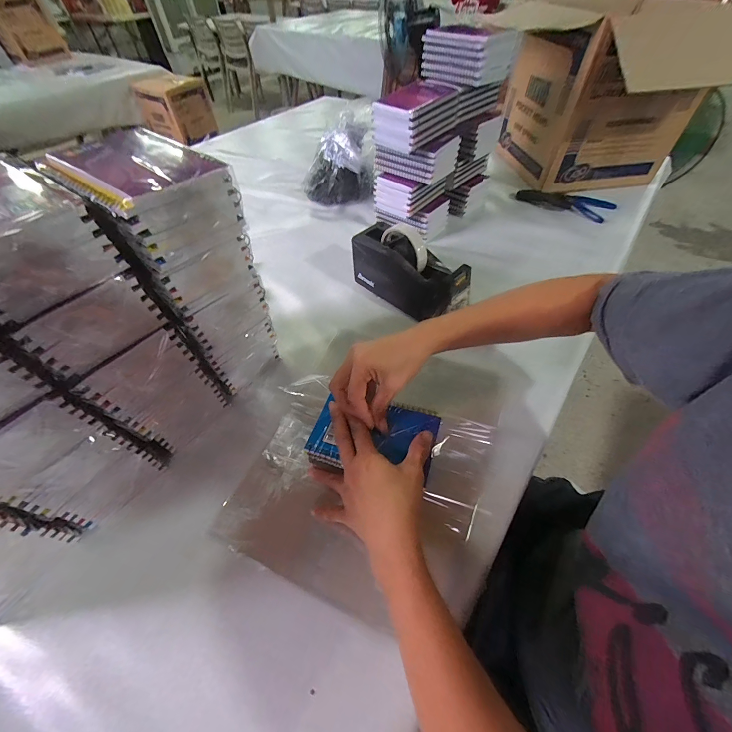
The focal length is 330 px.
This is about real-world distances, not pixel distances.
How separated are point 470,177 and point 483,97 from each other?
0.420 ft

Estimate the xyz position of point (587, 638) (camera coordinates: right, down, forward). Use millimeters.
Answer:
(162, 199, 238)

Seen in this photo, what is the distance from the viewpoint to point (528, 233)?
65.7 centimetres

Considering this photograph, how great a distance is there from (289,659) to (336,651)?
4.1 centimetres

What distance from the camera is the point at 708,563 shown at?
0.190m

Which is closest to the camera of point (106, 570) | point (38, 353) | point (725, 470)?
point (725, 470)

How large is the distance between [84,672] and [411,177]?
75.9 cm

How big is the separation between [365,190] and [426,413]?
0.597 metres

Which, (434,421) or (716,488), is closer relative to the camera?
(716,488)

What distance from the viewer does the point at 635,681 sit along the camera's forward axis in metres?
0.192

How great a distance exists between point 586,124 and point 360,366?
73.6 centimetres

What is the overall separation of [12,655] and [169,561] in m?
0.134

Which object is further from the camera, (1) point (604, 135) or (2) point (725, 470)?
(1) point (604, 135)

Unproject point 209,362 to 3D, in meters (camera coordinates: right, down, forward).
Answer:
(-0.182, -0.004, 0.379)

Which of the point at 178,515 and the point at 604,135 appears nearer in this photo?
the point at 178,515

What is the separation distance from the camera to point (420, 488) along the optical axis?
0.287 meters

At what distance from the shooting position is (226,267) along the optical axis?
0.321 metres

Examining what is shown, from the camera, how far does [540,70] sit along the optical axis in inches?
26.38

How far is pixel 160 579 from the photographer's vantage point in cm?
32.3

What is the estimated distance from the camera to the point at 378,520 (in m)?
0.261

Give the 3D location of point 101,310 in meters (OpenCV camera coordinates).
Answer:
(-0.211, -0.044, 0.260)

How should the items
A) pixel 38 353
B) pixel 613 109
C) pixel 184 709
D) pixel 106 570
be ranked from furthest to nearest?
1. pixel 613 109
2. pixel 106 570
3. pixel 184 709
4. pixel 38 353

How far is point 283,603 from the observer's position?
307 millimetres
